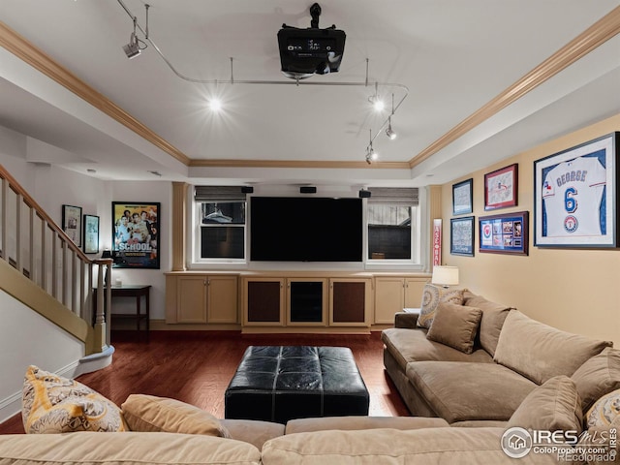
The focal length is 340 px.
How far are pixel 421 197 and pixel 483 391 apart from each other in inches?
156

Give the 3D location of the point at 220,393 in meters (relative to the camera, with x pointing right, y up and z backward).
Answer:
(-0.81, -1.46, -3.10)

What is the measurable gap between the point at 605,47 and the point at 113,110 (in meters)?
3.39

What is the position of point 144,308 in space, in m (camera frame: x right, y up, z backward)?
(-2.54, -1.17, -5.25)

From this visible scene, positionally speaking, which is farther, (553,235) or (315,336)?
(315,336)

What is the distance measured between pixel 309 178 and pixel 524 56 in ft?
10.5

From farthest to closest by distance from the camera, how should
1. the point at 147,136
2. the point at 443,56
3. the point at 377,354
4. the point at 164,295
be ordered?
the point at 164,295 → the point at 377,354 → the point at 147,136 → the point at 443,56

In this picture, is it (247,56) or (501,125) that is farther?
(501,125)

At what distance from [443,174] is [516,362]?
268 centimetres

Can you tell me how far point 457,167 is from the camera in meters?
3.99

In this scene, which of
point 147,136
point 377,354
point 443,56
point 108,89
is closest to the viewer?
point 443,56

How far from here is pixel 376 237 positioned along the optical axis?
5.78 metres

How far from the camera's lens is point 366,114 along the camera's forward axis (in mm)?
3045

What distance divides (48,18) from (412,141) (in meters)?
3.30

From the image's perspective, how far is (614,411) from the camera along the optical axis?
1.25 metres

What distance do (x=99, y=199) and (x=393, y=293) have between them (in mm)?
4696

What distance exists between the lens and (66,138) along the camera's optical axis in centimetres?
297

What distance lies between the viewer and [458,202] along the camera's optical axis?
4691mm

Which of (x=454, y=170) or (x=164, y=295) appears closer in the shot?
(x=454, y=170)

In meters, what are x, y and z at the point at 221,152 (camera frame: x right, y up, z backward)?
(-1.15, 1.03, -4.43)

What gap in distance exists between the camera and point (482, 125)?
2975mm

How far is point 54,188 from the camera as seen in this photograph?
4238 millimetres

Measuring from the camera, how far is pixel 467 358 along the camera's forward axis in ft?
9.26
